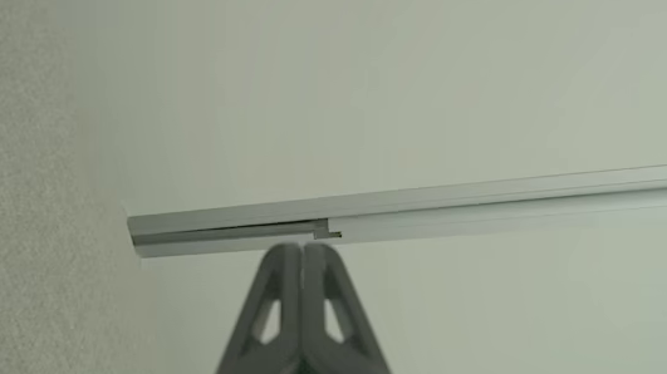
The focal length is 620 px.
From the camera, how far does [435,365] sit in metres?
0.841

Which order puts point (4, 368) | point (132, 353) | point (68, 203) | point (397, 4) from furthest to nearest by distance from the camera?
point (397, 4) → point (132, 353) → point (68, 203) → point (4, 368)

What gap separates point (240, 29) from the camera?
0.659 meters

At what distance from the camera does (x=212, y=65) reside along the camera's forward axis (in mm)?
674

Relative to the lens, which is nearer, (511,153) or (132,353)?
(132,353)

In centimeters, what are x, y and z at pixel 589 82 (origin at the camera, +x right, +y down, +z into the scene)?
(27.8, -11.4, 68.0)

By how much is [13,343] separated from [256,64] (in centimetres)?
46.6

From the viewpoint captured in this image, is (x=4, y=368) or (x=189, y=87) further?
(x=189, y=87)

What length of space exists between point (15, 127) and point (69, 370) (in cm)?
12.3

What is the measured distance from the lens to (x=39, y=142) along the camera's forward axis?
31.0 centimetres

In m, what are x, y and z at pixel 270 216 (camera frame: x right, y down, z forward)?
(-0.076, 0.036, 0.752)

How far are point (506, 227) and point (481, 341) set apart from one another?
0.173 metres

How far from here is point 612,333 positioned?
0.816m

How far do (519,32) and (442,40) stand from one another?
0.080 m

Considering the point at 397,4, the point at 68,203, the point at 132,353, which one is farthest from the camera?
the point at 397,4

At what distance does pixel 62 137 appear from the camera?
33.8cm

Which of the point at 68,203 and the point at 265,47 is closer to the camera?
the point at 68,203

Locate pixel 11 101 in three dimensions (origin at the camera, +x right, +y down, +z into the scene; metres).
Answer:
(-0.152, -0.041, 0.289)

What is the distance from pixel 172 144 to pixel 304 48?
189 mm

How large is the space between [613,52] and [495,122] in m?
0.140

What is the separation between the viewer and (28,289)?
277 mm

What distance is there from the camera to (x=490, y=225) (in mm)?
757

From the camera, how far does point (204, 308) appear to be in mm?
808
